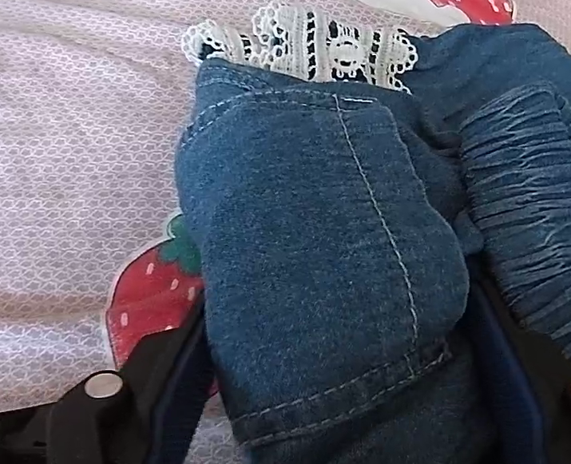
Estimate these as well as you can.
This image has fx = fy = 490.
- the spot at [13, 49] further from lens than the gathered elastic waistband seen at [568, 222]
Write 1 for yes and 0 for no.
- 1
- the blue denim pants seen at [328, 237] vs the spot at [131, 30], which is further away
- the spot at [131, 30]
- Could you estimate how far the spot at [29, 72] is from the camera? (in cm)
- roughly 20.0 centimetres
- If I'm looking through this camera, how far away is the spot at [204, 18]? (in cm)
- roughly 23.6 centimetres
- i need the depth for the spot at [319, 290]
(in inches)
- roughly 3.6 inches
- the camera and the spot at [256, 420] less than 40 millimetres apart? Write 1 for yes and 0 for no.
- 0
